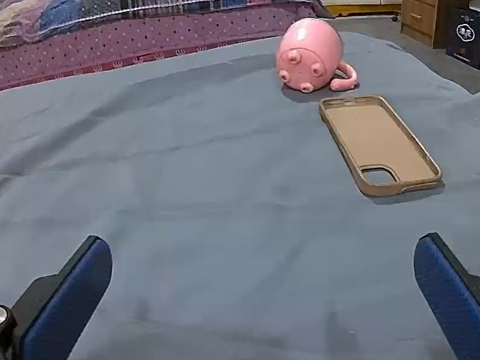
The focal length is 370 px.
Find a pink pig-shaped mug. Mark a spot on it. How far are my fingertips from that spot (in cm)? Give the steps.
Where the fingertips would meet: pixel (259, 232), depth ≈ 13.1 cm
Pink pig-shaped mug: pixel (309, 63), depth ≈ 41.4 cm
Ahead = object depth − fingertip depth = 41.4 − 13.1 = 28.3 cm
Right of the fingertips ≈ 5.5 cm
Down from the fingertips ≈ -11.6 cm
Distance = √(ahead² + right² + down²) = √(28.3² + 5.5² + (-11.6)²) = 31.1 cm
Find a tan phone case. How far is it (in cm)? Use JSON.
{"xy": [372, 139], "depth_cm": 33.9}
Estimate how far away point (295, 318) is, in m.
0.192
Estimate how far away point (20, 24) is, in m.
1.085
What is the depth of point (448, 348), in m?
0.162
